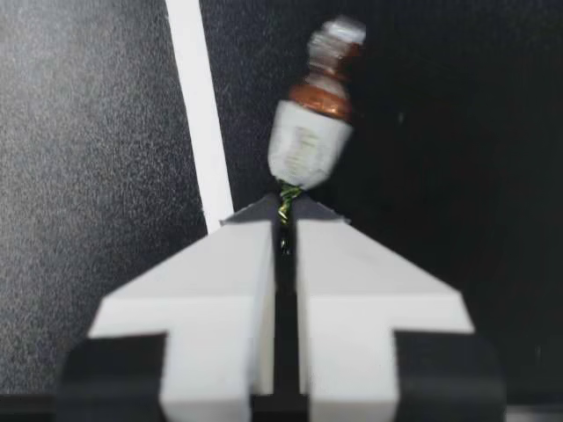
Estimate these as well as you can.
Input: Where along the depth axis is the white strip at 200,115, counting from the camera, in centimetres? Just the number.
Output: 15.3
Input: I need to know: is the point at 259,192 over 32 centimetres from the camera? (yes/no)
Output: No.
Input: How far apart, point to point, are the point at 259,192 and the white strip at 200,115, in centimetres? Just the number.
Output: 2.6
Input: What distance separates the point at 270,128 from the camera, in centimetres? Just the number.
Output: 15.3
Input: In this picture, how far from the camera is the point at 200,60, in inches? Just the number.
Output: 5.9
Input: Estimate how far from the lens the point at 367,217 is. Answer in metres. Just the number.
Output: 0.157
